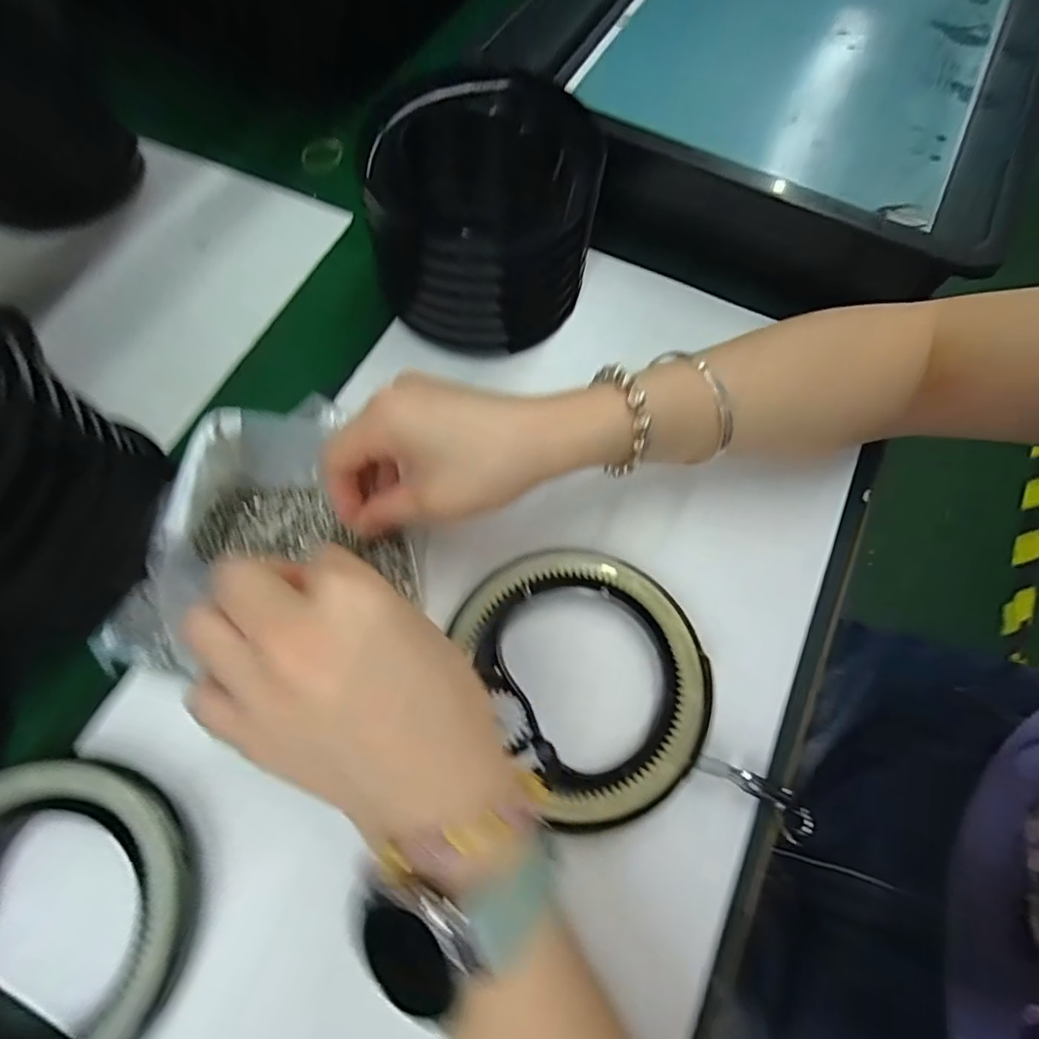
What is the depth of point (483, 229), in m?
0.29
